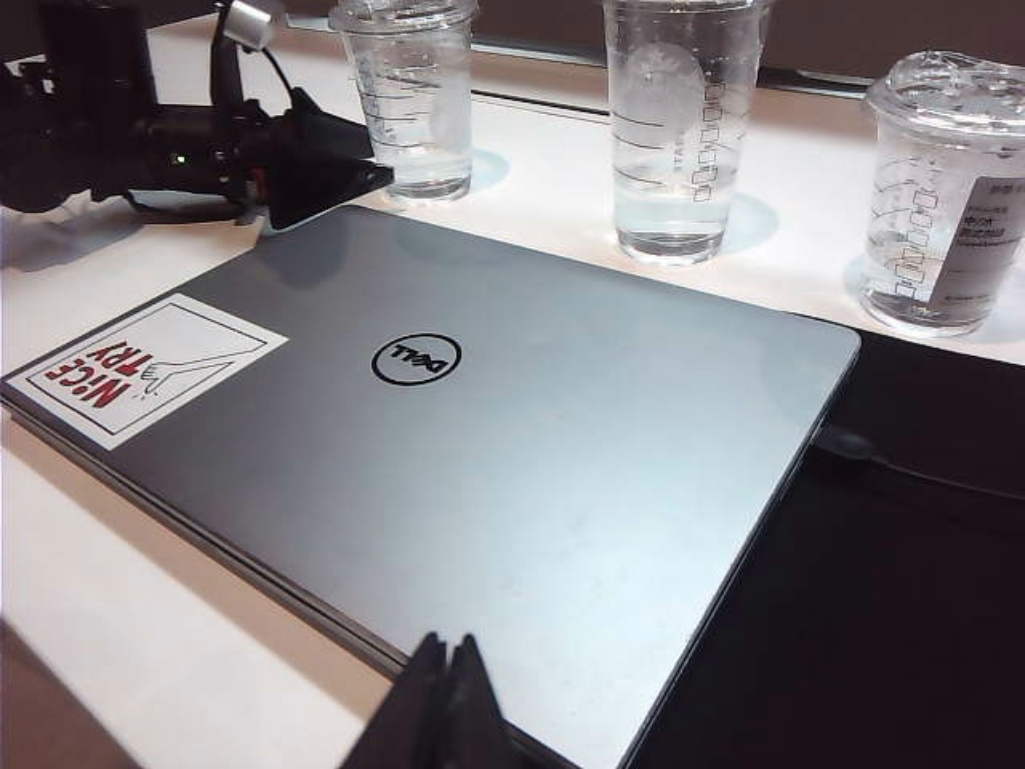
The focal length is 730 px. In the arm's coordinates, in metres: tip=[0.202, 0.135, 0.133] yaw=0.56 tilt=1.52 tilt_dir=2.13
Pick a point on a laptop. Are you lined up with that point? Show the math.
Laptop: at (481, 463)
Spot straight below the gripper: below the picture
Error right in the picture ~ -0.010 m
Error up in the picture ~ 0.143 m
Picture right, in the arm's axes = (cos(yaw), sin(yaw)) = (cos(0.56), sin(0.56)) = (0.847, 0.531)
Picture up, in the arm's axes = (-sin(yaw), cos(yaw)) = (-0.531, 0.847)
Move = error right * picture right + error up * picture up = -0.010 * (0.847, 0.531) + 0.143 * (-0.531, 0.847) = (-0.084, 0.116) m
New position = tip + move = (0.202, 0.135) + (-0.084, 0.116) = (0.118, 0.251) m
Length of the move = sqrt((-0.084)**2 + 0.116**2) = 0.143 m
Lined up (within 0.02 m)? 0.143 >= 0.02, so no
